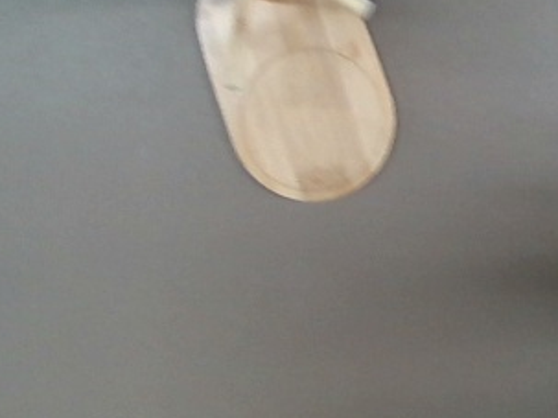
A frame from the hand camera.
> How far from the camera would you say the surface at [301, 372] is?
64.7 centimetres
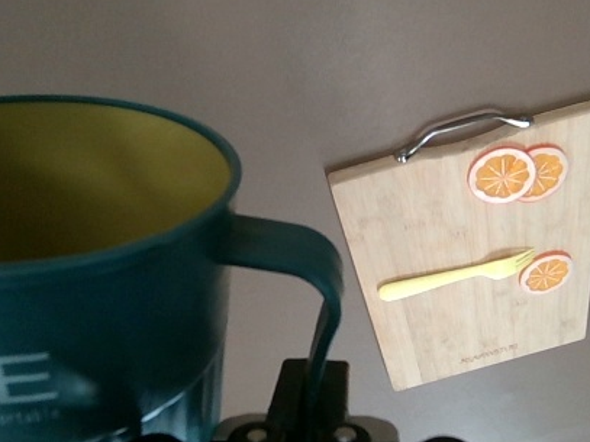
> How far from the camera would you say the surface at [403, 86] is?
42.8 centimetres
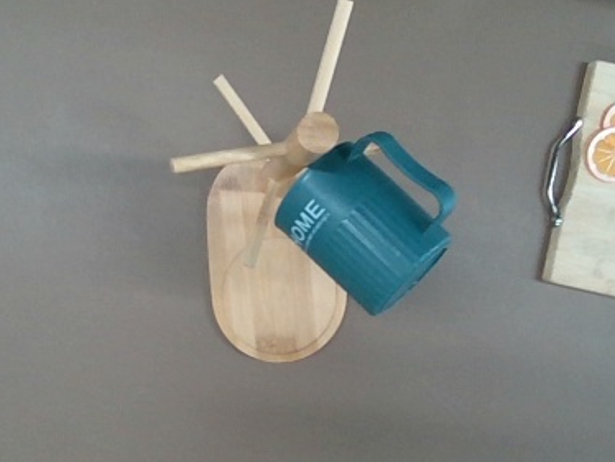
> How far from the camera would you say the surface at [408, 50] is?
69.1 centimetres
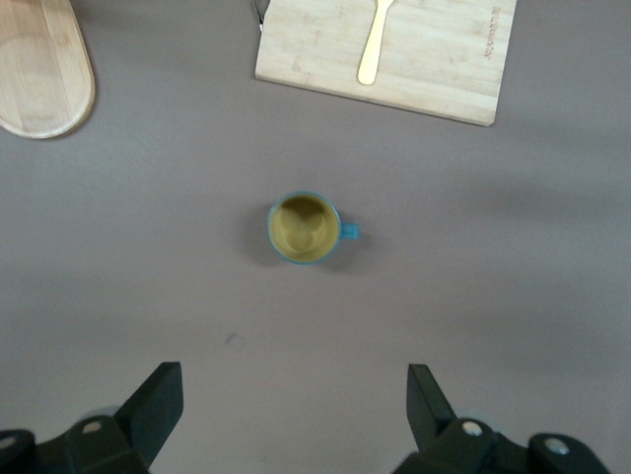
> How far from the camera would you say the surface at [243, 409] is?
53.2 centimetres
